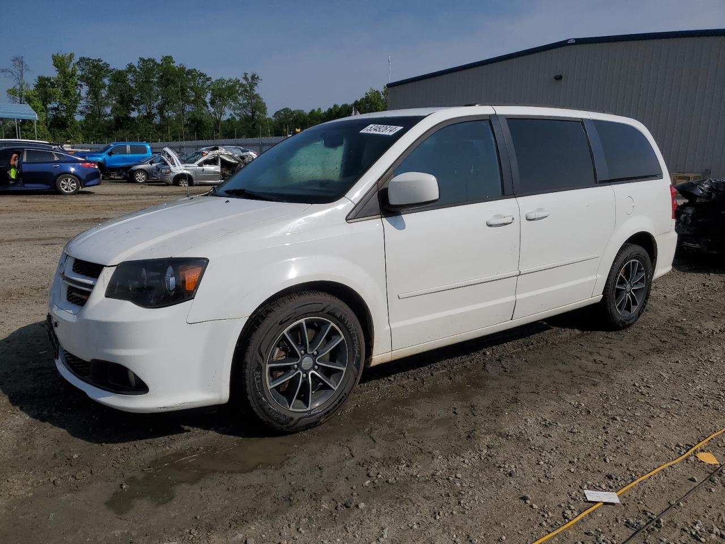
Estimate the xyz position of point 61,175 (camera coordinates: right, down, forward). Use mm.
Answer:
(-9834, -3136, 19359)

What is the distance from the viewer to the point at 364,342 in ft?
11.7

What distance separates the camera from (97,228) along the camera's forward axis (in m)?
3.72

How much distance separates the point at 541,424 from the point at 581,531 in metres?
1.01

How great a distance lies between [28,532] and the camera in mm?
2490

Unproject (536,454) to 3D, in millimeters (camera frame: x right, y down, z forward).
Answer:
(923, 969, 3152)

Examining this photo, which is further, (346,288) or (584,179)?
(584,179)

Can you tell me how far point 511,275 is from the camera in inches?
162

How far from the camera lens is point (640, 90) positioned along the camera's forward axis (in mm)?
19797

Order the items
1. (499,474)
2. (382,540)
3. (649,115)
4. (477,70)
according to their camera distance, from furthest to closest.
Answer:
(477,70) → (649,115) → (499,474) → (382,540)

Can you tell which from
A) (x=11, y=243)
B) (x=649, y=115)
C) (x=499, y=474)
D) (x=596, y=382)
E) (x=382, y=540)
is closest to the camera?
(x=382, y=540)

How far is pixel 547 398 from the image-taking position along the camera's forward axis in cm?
388

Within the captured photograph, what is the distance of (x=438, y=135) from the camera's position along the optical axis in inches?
152

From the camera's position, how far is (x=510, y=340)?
5031mm

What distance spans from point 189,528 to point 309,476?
0.63 metres

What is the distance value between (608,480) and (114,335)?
2.52m

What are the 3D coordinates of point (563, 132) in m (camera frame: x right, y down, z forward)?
(1.58, -1.09, 4.66)

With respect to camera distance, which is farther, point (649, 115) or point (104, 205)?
point (649, 115)

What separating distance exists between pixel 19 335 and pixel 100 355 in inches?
95.6

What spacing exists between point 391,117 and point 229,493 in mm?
2591

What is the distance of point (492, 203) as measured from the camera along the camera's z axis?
4.00 m

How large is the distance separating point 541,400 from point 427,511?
149 cm
